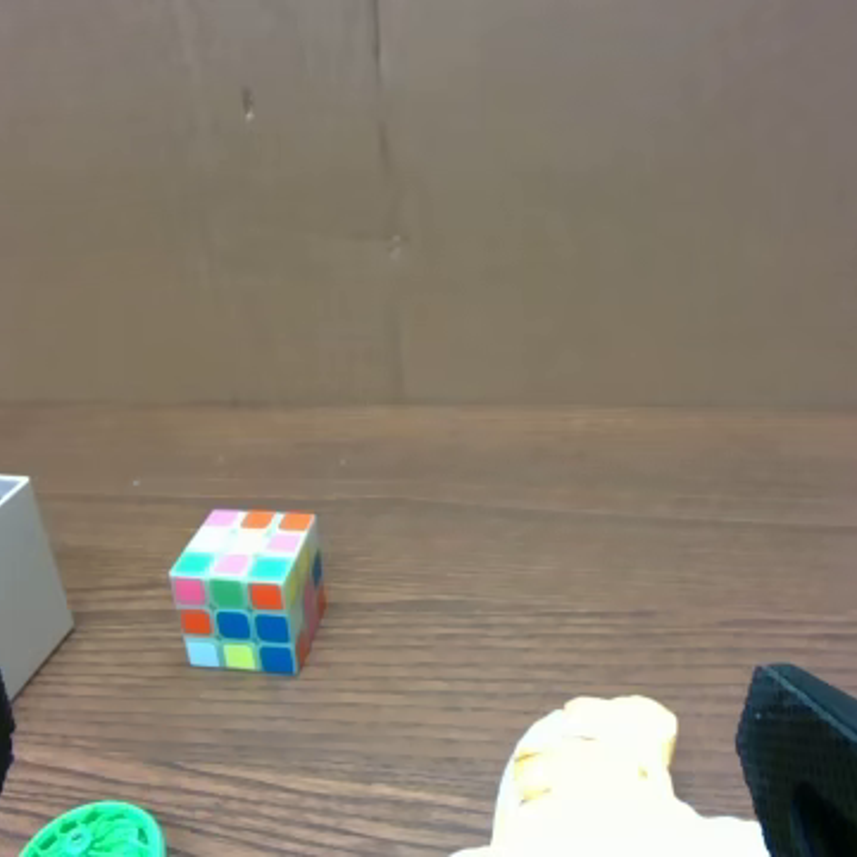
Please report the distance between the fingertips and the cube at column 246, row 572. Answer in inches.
10.3in
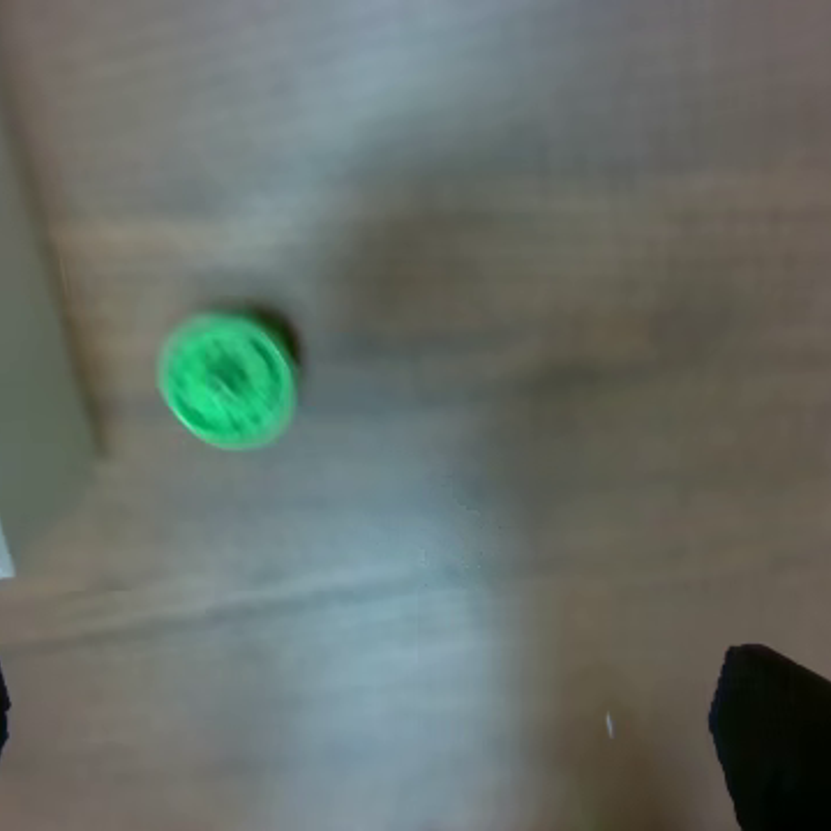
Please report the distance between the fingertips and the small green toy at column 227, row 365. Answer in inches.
8.1in
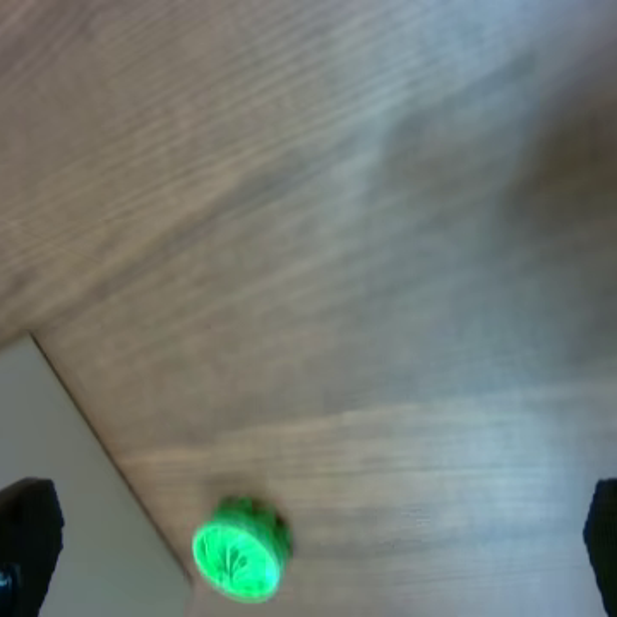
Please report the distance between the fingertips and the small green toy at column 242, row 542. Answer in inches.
8.7in
